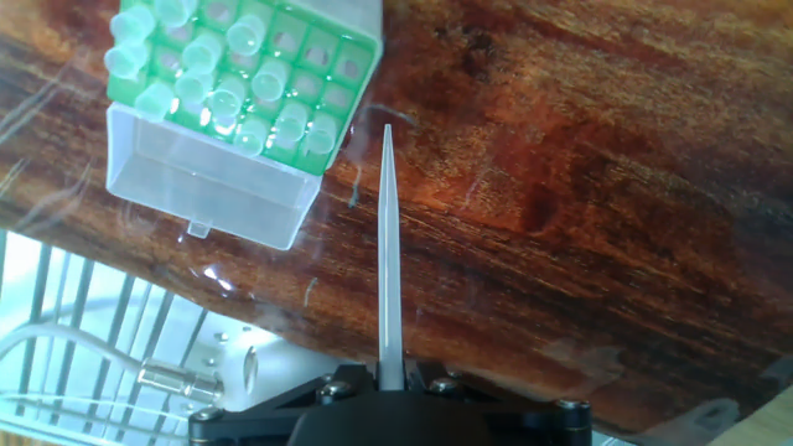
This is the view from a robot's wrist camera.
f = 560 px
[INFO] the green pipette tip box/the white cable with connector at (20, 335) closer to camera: The green pipette tip box
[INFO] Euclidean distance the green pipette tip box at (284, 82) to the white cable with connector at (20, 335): 51.2 centimeters
